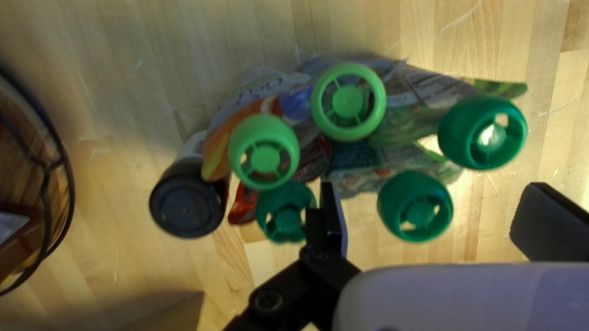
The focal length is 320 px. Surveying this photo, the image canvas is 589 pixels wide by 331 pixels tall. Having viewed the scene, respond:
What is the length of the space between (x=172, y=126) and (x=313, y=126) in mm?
165

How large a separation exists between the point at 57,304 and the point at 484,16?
500mm

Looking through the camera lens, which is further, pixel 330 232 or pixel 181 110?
pixel 181 110

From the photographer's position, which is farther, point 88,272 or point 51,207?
point 88,272

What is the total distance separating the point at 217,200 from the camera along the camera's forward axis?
0.191 m

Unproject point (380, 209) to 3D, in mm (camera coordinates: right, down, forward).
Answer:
(41, 18, 150)

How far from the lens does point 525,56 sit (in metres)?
0.280

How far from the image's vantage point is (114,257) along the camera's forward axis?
0.329 m

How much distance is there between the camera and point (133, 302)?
35.6cm

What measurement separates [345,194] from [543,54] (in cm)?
24.8

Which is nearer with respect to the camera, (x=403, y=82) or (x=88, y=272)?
(x=403, y=82)

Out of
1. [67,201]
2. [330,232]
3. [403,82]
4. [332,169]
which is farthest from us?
[67,201]

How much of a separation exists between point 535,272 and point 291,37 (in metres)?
0.231

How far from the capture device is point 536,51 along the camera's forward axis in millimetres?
279

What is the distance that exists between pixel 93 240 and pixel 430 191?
319mm

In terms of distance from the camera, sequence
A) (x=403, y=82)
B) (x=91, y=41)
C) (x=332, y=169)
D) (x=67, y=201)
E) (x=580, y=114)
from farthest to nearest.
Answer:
(x=580, y=114)
(x=67, y=201)
(x=91, y=41)
(x=403, y=82)
(x=332, y=169)

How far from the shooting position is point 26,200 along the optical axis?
0.874 feet

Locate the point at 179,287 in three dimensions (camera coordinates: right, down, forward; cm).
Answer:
(-12.4, 12.7, 35.2)

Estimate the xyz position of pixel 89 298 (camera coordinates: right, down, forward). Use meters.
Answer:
(-0.219, 0.137, 0.347)

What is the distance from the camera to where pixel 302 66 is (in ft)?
0.879

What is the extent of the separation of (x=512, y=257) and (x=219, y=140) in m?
0.377

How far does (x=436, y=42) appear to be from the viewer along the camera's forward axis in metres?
0.269

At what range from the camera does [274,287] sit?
99 mm
